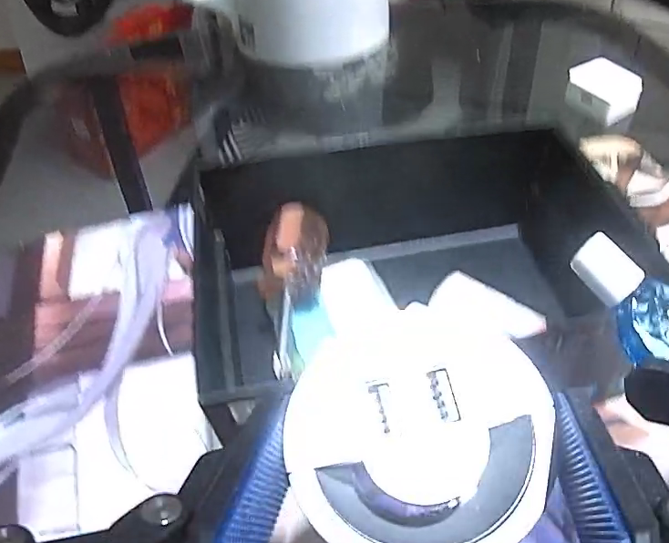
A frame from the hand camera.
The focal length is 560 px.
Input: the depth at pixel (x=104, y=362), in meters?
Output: 0.259
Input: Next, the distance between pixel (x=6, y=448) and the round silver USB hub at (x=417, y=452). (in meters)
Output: 0.215
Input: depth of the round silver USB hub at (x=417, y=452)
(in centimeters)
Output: 11.1
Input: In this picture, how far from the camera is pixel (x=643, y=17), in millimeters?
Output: 791
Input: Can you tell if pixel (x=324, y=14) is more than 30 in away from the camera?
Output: no
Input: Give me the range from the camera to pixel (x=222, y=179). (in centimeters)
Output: 24.3
